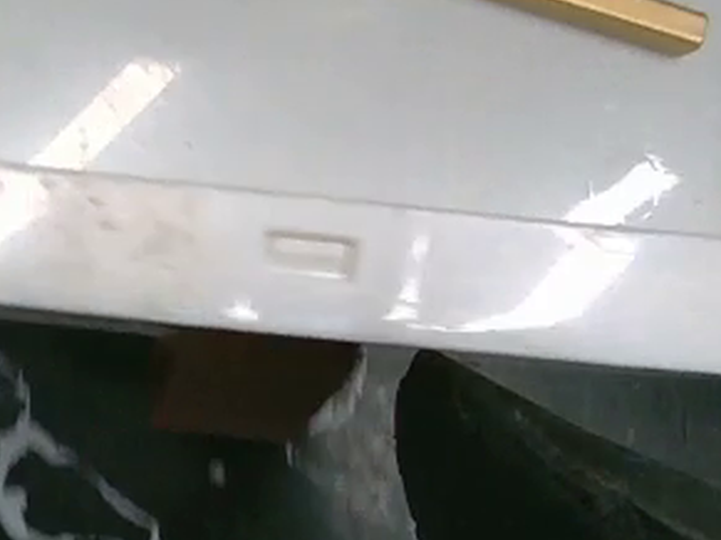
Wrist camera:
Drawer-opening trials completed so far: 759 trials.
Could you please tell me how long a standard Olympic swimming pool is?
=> 50 metres
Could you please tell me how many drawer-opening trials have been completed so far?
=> So far, 759 trials have been completed.
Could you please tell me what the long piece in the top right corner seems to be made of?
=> Gold-coloured metal
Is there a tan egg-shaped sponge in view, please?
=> No
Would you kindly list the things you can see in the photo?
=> Glossy white panel, gold bar, brown block-like shape, dark surface with white veins, dark curved shape
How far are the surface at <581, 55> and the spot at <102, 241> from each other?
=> around 0.112 m
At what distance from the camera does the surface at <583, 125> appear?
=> around 0.186 m
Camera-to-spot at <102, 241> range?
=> around 0.096 m
